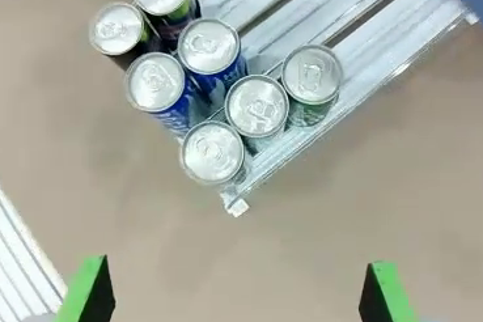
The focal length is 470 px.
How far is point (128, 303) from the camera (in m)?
0.511
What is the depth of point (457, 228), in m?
0.476
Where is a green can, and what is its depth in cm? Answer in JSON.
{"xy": [313, 73], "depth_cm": 37.9}
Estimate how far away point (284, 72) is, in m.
0.384
